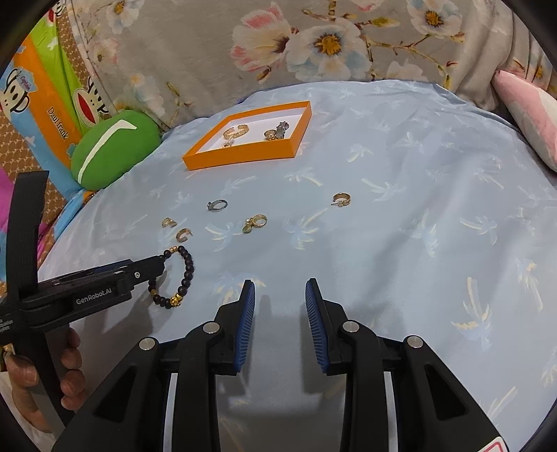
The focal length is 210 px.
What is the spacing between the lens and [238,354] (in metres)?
0.07

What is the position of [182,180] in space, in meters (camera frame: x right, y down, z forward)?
(-0.168, -0.092, 0.340)

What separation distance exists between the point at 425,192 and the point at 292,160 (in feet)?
0.60

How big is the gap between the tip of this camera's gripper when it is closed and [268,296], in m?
0.03

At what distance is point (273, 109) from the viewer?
16.98 inches

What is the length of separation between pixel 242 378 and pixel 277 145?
0.28 metres

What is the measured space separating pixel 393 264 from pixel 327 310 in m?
0.08

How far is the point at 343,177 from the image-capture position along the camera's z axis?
0.24 meters

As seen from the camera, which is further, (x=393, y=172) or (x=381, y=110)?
(x=381, y=110)

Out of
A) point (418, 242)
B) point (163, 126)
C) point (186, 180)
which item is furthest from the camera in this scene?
point (163, 126)

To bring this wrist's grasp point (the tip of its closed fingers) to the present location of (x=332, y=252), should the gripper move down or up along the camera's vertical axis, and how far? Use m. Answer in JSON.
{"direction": "up", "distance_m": 0.022}

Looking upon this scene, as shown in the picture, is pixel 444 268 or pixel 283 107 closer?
pixel 444 268

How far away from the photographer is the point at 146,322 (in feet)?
0.50

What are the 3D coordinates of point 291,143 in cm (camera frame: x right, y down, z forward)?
(1.7, -12.8, 28.5)

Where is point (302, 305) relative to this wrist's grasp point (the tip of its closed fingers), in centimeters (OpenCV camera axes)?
(1.4, 1.2, 1.1)

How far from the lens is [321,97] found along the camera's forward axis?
0.42m

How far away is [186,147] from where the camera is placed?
473 millimetres

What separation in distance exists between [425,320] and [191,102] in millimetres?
743

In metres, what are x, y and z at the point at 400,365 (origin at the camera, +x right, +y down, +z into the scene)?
(0.046, 0.050, 0.061)

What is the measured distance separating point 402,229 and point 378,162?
121mm

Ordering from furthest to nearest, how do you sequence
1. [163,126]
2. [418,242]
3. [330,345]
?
[163,126], [418,242], [330,345]

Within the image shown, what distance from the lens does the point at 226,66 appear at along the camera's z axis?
45.5cm

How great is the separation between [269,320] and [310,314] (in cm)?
4.4

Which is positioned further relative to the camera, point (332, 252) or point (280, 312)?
point (332, 252)

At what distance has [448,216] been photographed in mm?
155

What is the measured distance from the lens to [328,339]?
0.241 feet

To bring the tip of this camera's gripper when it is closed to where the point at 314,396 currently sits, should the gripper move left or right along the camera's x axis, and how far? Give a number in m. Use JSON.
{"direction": "right", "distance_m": 0.019}
